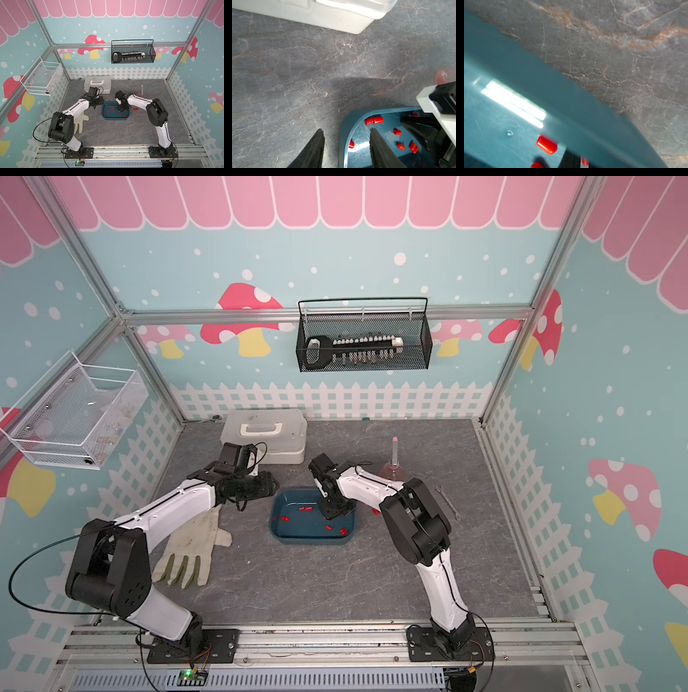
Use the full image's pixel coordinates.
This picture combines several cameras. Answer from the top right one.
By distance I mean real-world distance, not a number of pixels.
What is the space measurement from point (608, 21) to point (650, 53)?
1.55 inches

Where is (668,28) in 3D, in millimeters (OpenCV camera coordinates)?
(67, -38, 73)

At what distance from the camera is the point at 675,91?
8.6 cm

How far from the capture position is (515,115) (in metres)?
0.098

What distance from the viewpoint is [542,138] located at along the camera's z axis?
98 millimetres

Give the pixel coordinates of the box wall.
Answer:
(548,86)

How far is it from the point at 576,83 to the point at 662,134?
9.1 cm

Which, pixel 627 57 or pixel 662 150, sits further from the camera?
pixel 662 150

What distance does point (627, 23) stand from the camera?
0.244 feet

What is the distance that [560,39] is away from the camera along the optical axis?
0.081 m

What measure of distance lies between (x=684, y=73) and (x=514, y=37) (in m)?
0.134

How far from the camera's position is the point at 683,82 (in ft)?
0.273

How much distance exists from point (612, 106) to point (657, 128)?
0.047 metres

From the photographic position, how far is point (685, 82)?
83mm

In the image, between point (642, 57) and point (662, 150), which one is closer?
point (642, 57)

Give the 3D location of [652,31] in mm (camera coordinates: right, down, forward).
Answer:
(56, -36, 74)

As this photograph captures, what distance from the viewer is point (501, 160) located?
4.49 inches
